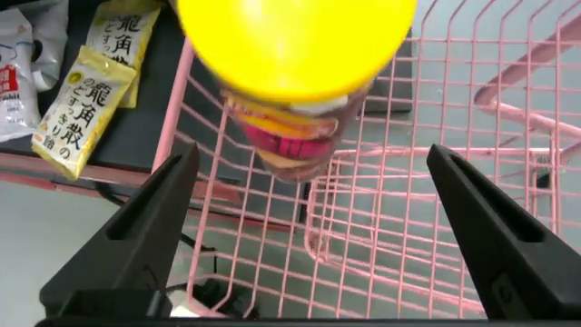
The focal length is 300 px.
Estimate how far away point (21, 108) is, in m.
0.500
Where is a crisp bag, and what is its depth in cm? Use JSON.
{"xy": [97, 81], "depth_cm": 47.8}
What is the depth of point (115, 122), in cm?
47.6
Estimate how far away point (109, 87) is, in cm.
46.4
